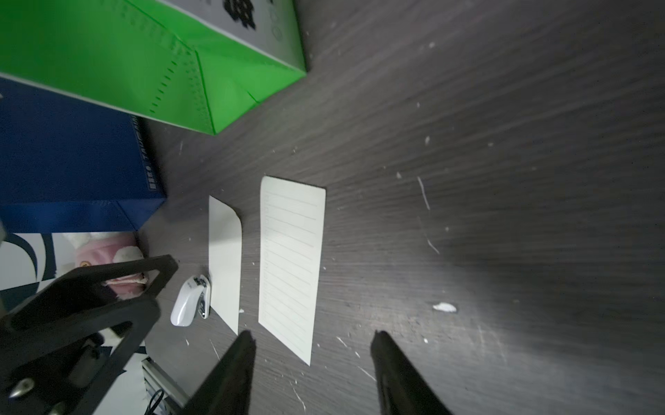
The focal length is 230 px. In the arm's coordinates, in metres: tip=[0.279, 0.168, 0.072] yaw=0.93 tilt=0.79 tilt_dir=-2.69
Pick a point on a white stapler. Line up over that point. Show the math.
White stapler: pixel (195, 290)
Where the gripper would land: (389, 290)
Error right in the image ≈ -0.230 m
Error up in the image ≈ -0.066 m
Image right, in the arm's axes = (cos(yaw), sin(yaw)) = (cos(0.93), sin(0.93)) = (0.598, 0.802)
Image up, in the arm's axes = (-sin(yaw), cos(yaw)) = (-0.802, 0.598)
Move = error right * image right + error up * image up = -0.230 * (0.598, 0.802) + (-0.066) * (-0.802, 0.598) = (-0.085, -0.224) m
Goal = tip + move = (0.279, 0.168) + (-0.085, -0.224) = (0.194, -0.056) m
Length of the move = sqrt((-0.085)^2 + (-0.224)^2) = 0.240 m
Lined up before the move (within 0.02 m)? 0.240 >= 0.02, so no
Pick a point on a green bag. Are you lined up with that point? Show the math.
Green bag: pixel (181, 62)
Where the gripper would land: (389, 290)
Error right in the image ≈ -0.120 m
Error up in the image ≈ 0.130 m
Image right, in the arm's axes = (cos(yaw), sin(yaw)) = (cos(0.93), sin(0.93)) = (0.598, 0.802)
Image up, in the arm's axes = (-sin(yaw), cos(yaw)) = (-0.802, 0.598)
Move = error right * image right + error up * image up = -0.120 * (0.598, 0.802) + 0.130 * (-0.802, 0.598) = (-0.176, -0.019) m
Goal = tip + move = (0.279, 0.168) + (-0.176, -0.019) = (0.103, 0.149) m
Length of the move = sqrt((-0.176)^2 + (-0.019)^2) = 0.177 m
Lined up (within 0.02 m)? 0.177 >= 0.02, so no
